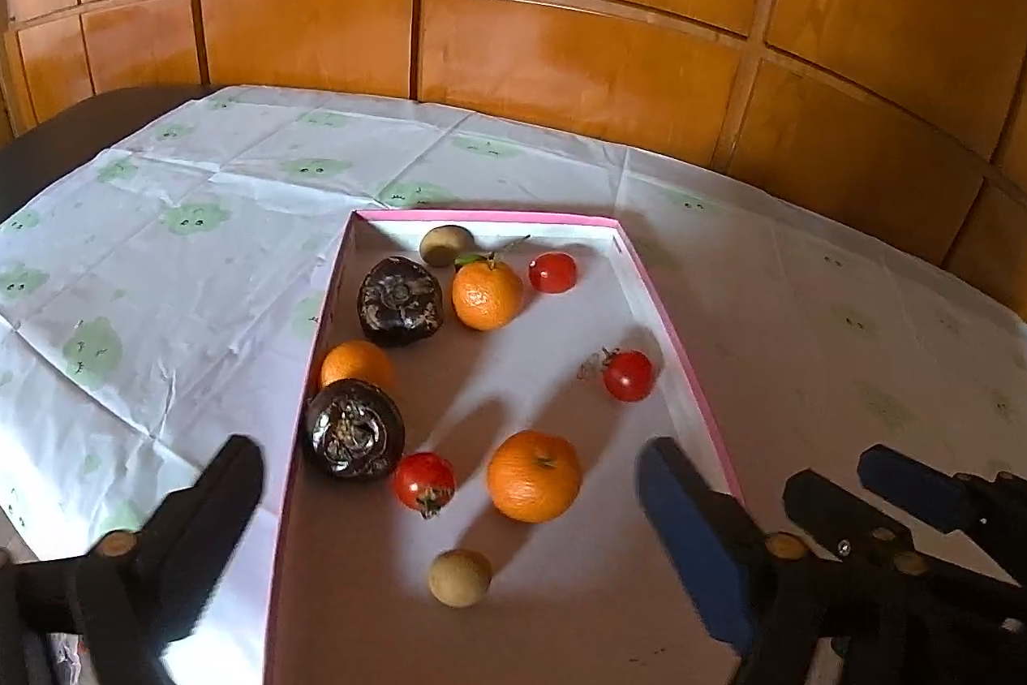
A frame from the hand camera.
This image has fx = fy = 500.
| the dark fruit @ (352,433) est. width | 43 mm. |
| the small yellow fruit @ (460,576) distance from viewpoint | 163 mm. |
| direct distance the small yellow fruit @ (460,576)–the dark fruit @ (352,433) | 72 mm. |
